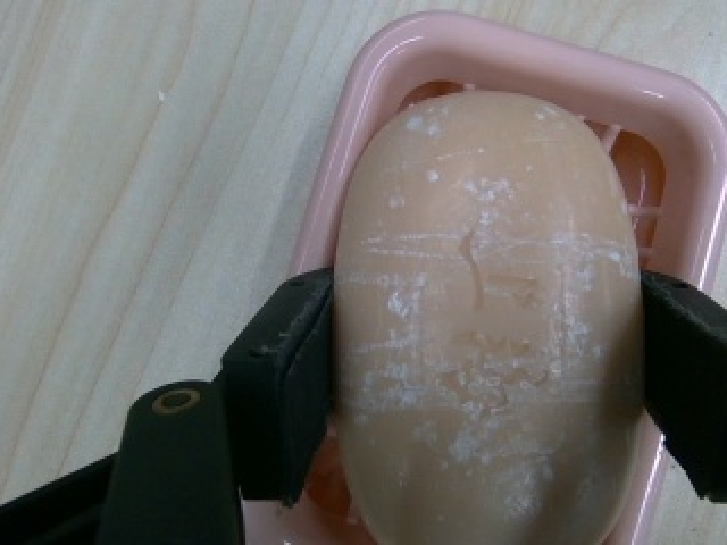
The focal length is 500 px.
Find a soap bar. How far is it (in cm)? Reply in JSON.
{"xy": [489, 300], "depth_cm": 7.5}
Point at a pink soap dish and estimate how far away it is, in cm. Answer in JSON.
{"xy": [439, 53], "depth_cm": 10.7}
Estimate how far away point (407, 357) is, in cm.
7.5
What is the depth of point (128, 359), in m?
0.132
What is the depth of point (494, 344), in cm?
7.4
